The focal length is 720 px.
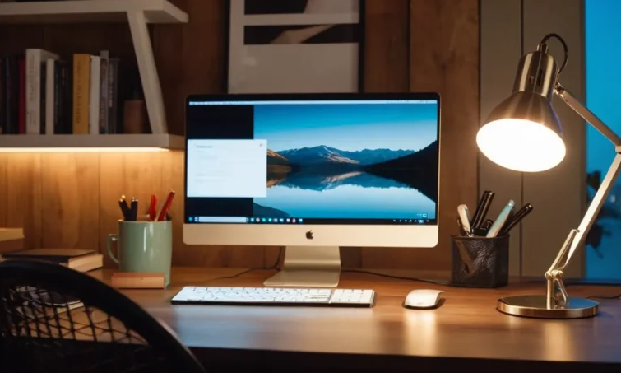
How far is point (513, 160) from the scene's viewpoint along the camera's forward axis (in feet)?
4.66

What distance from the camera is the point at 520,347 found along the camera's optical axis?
1.08 metres

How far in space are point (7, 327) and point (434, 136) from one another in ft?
3.55

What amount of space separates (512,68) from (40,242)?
1.41 meters

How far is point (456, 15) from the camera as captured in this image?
1.91 metres

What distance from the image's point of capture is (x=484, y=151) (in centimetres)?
143

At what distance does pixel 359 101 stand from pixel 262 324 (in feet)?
2.16

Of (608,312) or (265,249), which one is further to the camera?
(265,249)

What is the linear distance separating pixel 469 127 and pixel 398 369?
100 centimetres

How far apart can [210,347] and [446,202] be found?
1.00m

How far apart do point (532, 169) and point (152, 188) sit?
1081 millimetres

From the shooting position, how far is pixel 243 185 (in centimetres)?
172

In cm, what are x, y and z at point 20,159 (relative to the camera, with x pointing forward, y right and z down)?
(210, -85, -8)

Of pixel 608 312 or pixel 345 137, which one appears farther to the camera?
pixel 345 137

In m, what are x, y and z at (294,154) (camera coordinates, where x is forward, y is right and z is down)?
(1.71, -0.04, -0.08)

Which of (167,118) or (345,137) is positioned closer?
(345,137)

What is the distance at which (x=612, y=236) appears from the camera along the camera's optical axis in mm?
1922

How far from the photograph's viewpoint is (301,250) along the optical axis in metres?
1.77

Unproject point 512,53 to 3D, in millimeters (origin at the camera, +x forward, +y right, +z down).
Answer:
(1879, 530, -347)

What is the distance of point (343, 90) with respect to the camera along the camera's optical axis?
6.35 feet

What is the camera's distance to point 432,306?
4.50ft

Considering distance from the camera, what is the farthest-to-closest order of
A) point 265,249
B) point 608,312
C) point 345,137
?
point 265,249
point 345,137
point 608,312

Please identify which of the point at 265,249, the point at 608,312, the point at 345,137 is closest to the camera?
the point at 608,312
